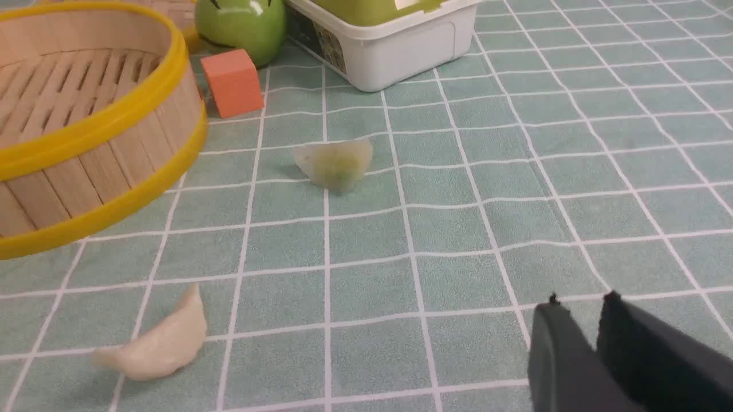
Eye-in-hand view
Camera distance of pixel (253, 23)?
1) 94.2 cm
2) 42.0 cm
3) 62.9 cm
2
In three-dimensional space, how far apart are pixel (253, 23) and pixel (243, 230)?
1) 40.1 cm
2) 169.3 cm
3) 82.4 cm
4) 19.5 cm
4
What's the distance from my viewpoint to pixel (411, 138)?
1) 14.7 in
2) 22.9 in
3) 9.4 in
1
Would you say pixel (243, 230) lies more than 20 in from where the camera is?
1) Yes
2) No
2
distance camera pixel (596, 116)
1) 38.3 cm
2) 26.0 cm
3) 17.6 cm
1
